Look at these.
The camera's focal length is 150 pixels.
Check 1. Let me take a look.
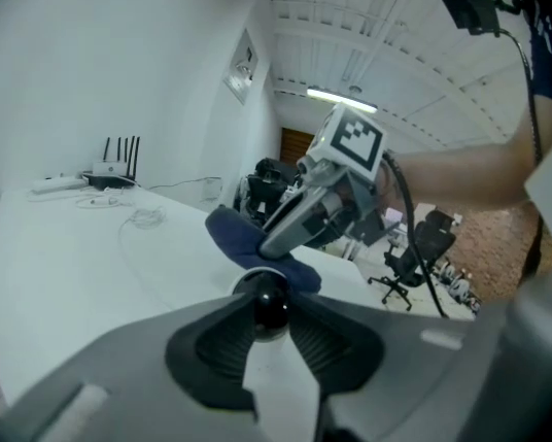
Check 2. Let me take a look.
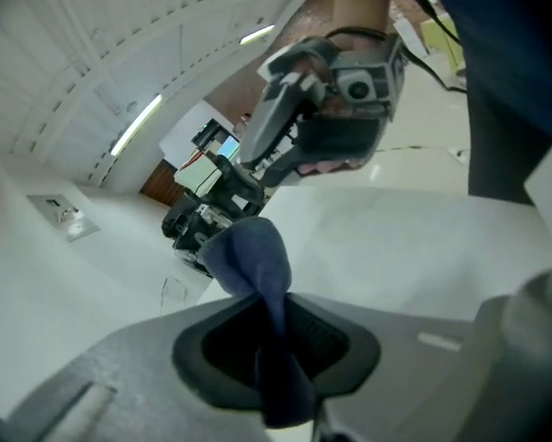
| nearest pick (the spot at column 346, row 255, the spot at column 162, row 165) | spot at column 346, row 255 |
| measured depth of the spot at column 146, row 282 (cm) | 91.6 |
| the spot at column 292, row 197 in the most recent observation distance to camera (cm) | 41.5 |
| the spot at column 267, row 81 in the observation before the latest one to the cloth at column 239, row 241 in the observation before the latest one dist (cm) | 312.0 |
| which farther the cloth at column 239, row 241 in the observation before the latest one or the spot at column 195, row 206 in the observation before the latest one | spot at column 195, row 206 in the observation before the latest one |
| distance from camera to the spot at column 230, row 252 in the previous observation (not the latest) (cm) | 16.3 |
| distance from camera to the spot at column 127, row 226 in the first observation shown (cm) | 27.8 |
